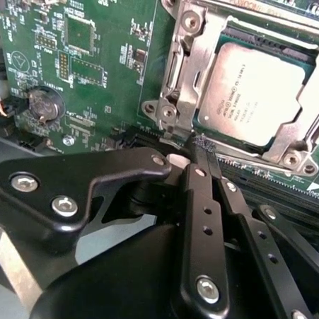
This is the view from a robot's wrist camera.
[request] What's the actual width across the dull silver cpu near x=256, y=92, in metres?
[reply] 0.044 m
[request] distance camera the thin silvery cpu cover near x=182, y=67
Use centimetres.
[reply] 13.3 cm
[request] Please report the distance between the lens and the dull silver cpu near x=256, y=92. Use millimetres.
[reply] 128 mm
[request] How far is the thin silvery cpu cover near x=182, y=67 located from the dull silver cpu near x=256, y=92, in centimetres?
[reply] 3.7 cm
